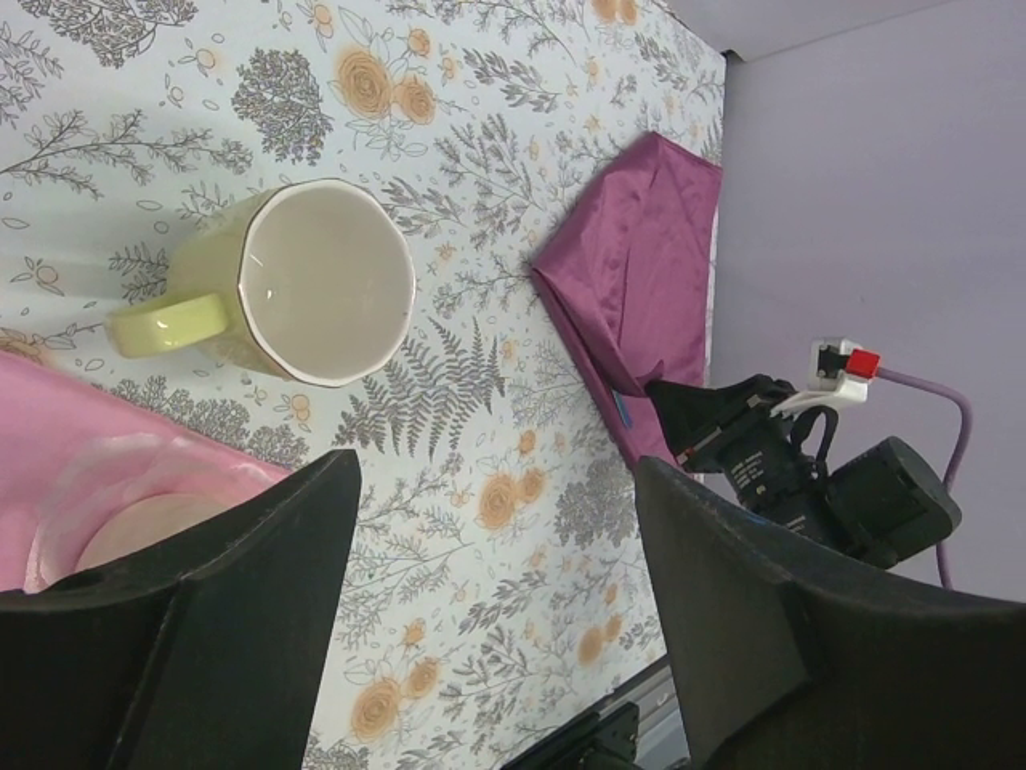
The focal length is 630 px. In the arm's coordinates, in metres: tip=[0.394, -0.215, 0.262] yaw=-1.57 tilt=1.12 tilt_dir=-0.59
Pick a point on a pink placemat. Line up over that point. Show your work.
Pink placemat: at (84, 453)
Going straight down, the gripper lands at: (145, 415)
Offset right in the image ~ -0.025 m
Offset up in the image ~ -0.015 m
Image right, in the arm's axes = (cos(yaw), sin(yaw)) = (cos(-1.57), sin(-1.57)) = (0.001, -1.000)
Image up, in the arm's axes = (-sin(yaw), cos(yaw)) = (1.000, 0.001)
Move = offset right * image right + offset up * image up = -0.025 * (0.001, -1.000) + (-0.015) * (1.000, 0.001) = (-0.015, 0.025) m
Goal = tip + move = (0.394, -0.215) + (-0.015, 0.025) = (0.379, -0.190) m
Distance to move = sqrt((-0.015)**2 + 0.025**2) = 0.029 m
Already lined up (within 0.02 m)? 0.029 >= 0.02, so no
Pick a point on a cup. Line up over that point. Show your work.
Cup: at (297, 284)
Going straight down, the gripper lands at: (145, 415)
Offset right in the image ~ 0.066 m
Offset up in the image ~ 0.066 m
Image right, in the arm's axes = (cos(yaw), sin(yaw)) = (cos(-1.57), sin(-1.57)) = (0.001, -1.000)
Image up, in the arm's axes = (-sin(yaw), cos(yaw)) = (1.000, 0.001)
Move = offset right * image right + offset up * image up = 0.066 * (0.001, -1.000) + 0.066 * (1.000, 0.001) = (0.066, -0.066) m
Goal = tip + move = (0.394, -0.215) + (0.066, -0.066) = (0.460, -0.281) m
Distance to move = sqrt(0.066**2 + (-0.066)**2) = 0.093 m
Already lined up (within 0.02 m)? 0.093 >= 0.02, so no
